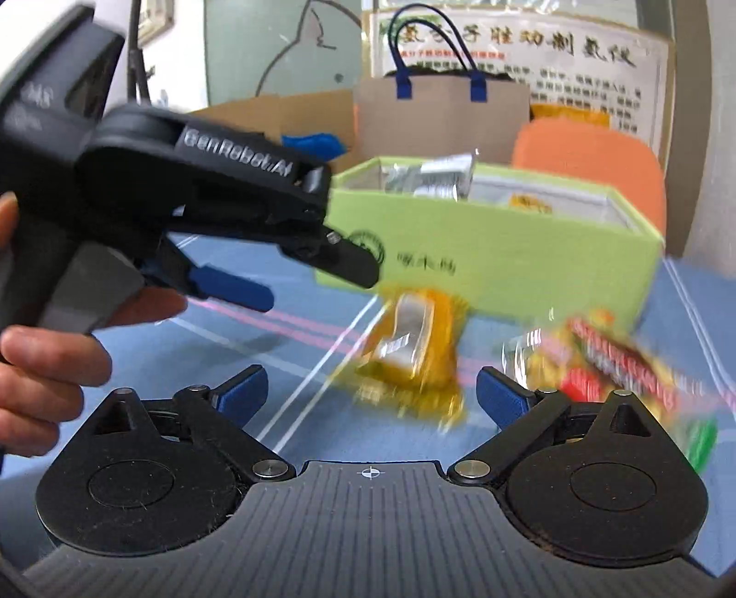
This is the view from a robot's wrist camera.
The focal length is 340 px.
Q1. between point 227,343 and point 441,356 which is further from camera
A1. Point 227,343 sits farther back.

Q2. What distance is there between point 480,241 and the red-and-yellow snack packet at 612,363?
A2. Roughly 127mm in a straight line.

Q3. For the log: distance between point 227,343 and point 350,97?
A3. About 733mm, straight-line.

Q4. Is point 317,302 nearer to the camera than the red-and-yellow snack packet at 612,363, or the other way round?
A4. Pretty sure it's the red-and-yellow snack packet at 612,363.

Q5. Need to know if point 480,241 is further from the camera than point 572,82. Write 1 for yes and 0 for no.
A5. 0

